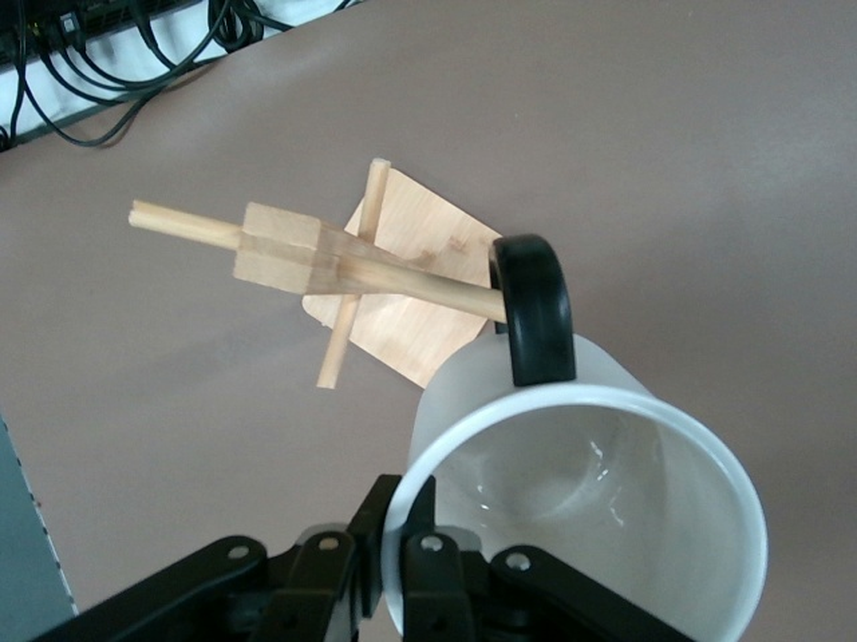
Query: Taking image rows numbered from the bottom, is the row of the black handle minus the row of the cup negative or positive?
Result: positive
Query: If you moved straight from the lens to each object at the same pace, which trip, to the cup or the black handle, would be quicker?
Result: the black handle
